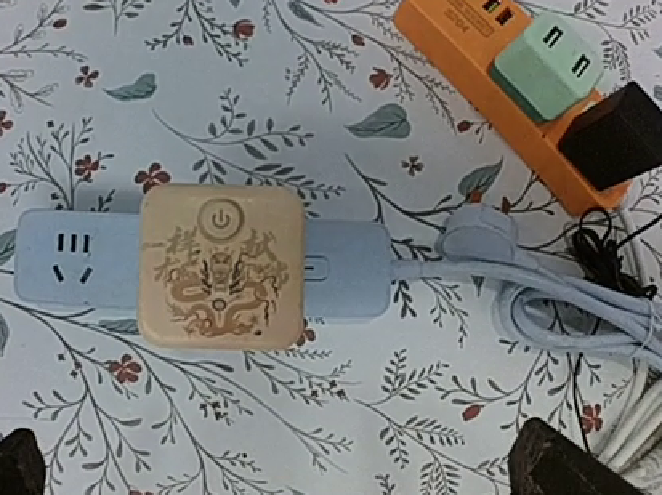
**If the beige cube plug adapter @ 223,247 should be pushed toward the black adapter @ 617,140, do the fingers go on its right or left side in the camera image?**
left

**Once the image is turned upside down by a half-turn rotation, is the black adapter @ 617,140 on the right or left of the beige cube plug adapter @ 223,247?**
left

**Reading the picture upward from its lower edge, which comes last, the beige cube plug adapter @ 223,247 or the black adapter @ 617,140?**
the black adapter

